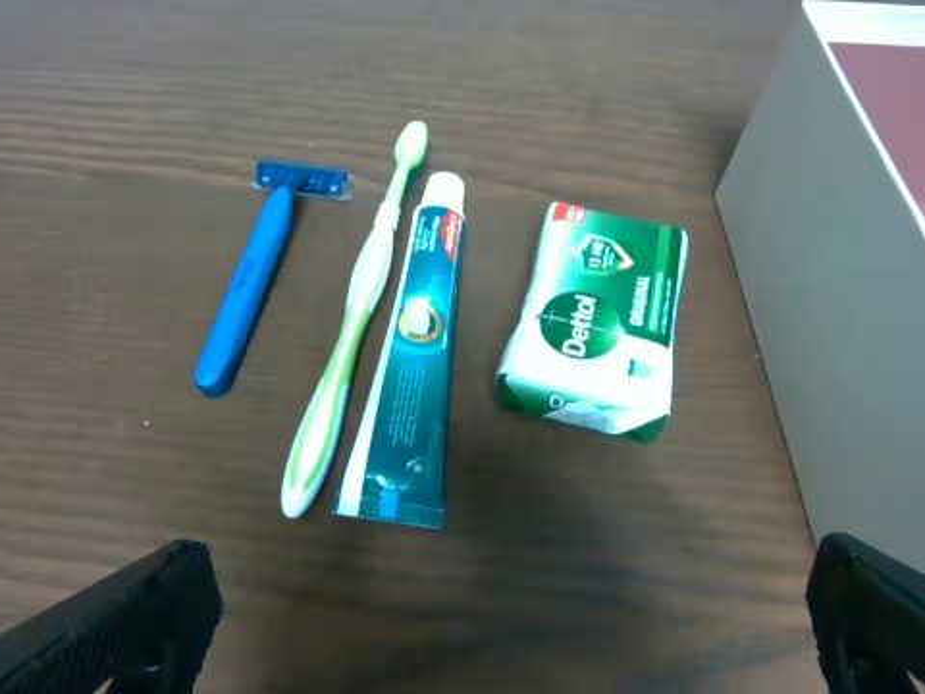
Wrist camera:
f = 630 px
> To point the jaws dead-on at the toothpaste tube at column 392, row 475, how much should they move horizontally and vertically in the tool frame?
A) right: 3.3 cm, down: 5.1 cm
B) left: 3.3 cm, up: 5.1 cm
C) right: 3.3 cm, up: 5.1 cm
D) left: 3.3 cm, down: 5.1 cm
D
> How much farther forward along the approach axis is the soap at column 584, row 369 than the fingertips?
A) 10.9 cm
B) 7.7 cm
A
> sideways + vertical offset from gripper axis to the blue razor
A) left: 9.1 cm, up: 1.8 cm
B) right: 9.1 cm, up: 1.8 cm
A
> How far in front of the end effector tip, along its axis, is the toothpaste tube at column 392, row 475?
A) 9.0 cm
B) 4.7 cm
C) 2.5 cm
A
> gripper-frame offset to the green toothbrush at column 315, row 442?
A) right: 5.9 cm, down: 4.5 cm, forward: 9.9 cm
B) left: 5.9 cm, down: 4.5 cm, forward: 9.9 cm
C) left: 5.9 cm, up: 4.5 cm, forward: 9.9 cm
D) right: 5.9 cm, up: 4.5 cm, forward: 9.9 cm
B
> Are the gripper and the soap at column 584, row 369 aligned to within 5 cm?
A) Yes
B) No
A
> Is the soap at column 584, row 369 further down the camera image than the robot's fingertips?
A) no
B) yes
A
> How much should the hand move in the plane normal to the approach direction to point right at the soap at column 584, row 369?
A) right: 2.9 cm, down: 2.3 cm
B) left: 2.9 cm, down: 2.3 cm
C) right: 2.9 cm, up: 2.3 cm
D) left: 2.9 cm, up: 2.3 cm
A
